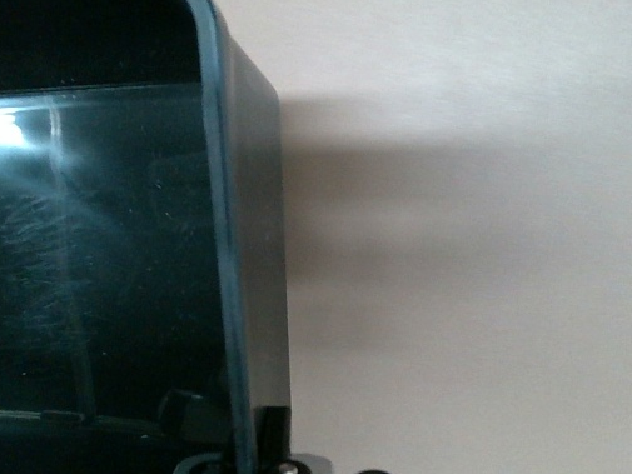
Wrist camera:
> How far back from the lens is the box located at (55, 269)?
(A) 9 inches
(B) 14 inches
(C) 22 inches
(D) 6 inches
(A) 9 inches
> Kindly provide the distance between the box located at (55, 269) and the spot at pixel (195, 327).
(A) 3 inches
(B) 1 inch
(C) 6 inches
(A) 3 inches
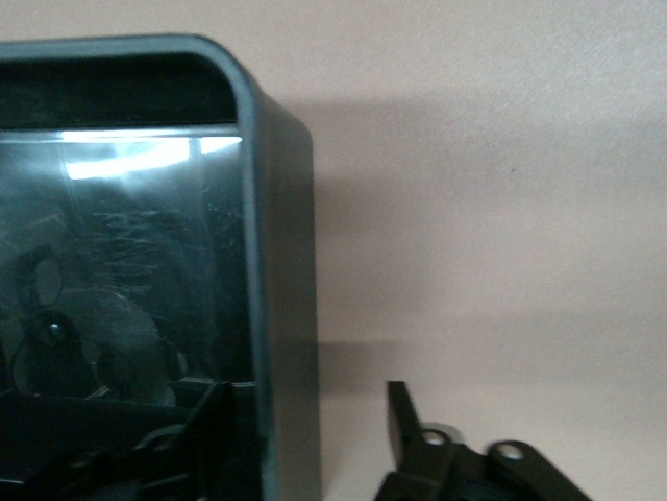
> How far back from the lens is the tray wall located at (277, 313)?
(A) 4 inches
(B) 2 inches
(A) 4 inches
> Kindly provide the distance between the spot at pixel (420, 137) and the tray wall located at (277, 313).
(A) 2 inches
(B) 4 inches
(B) 4 inches
